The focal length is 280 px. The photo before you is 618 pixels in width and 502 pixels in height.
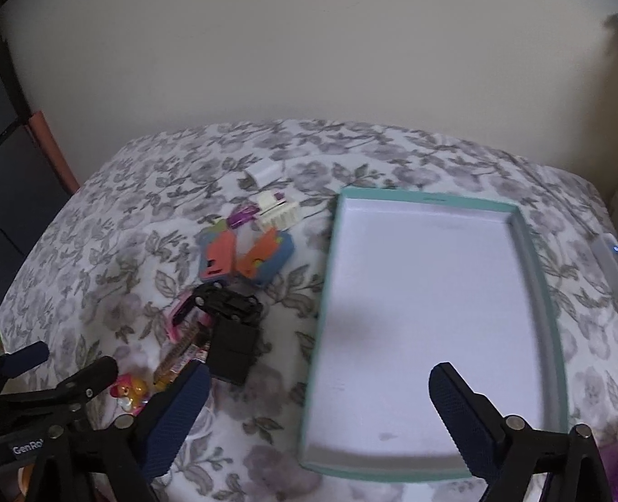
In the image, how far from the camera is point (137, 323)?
0.285 m

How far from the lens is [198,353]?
0.764ft

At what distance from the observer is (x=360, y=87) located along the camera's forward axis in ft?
1.526

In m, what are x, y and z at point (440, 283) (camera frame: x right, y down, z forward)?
(0.133, 0.031, 0.260)

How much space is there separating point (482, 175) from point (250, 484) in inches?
19.34

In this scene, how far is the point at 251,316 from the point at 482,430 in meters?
0.219

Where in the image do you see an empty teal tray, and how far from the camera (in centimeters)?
(540,290), 21.9 centimeters

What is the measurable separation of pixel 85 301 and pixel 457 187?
1.902 ft

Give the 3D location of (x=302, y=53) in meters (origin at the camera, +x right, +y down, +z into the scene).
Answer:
(-0.015, -0.393, 0.454)

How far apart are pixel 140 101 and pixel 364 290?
85.3 centimetres

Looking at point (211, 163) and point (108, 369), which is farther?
point (211, 163)

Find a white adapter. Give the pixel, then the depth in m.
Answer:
[264,174], 0.393 m

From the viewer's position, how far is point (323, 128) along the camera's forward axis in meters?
0.509

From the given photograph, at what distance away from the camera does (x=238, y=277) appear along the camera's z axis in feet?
0.995

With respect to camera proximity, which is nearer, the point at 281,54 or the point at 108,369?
the point at 108,369

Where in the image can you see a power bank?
(615, 272)

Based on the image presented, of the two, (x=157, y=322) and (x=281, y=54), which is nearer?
(x=157, y=322)

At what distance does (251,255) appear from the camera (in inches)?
11.73

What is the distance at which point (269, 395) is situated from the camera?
0.219 metres

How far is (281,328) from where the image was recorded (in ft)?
0.854
